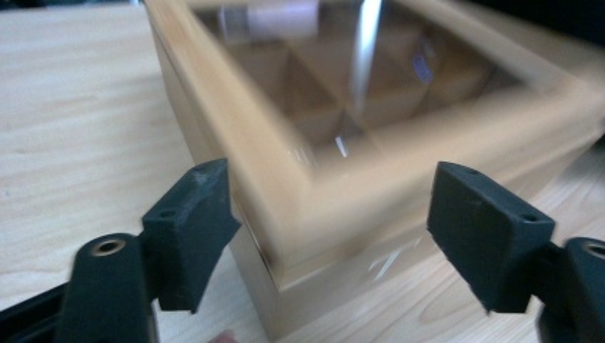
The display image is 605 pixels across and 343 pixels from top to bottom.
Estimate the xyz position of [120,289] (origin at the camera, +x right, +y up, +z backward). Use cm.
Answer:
(-3.2, -2.0, -5.3)

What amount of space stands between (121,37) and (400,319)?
15.09 inches

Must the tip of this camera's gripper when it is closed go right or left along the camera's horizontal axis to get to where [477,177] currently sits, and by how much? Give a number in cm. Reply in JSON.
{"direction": "right", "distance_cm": 3.9}

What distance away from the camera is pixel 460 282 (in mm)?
190

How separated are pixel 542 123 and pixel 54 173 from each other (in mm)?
298

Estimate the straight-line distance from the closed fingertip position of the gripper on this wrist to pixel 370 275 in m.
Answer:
0.066

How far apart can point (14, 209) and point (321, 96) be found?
20.6 centimetres

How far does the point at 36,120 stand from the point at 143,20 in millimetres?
192

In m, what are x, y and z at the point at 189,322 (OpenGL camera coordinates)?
(-0.060, -0.079, -0.161)

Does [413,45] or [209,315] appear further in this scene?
[413,45]

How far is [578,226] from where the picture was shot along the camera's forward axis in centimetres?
23.1

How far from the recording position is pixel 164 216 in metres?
0.070

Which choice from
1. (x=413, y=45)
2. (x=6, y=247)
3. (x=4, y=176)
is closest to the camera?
(x=6, y=247)

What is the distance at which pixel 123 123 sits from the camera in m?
0.253

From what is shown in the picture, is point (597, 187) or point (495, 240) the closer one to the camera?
point (495, 240)

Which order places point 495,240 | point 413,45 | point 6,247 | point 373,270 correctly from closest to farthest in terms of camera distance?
point 495,240 → point 373,270 → point 6,247 → point 413,45

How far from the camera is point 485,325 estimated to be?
0.175 metres

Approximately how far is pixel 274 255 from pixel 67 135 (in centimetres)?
22.6

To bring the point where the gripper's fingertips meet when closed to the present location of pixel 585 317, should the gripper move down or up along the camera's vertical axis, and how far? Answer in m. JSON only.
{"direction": "down", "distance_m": 0.017}

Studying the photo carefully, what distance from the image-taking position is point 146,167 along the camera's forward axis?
0.225m

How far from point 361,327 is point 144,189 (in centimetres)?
16.5

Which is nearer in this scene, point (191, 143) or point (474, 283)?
point (474, 283)

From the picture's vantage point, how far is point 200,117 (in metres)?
0.147

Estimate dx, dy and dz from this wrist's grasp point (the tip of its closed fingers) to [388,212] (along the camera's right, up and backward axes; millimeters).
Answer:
(24, -8, -6)

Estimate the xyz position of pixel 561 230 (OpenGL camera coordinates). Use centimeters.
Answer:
(19.0, -4.3, -22.6)

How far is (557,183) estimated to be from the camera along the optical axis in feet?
0.851

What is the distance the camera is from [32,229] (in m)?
0.186
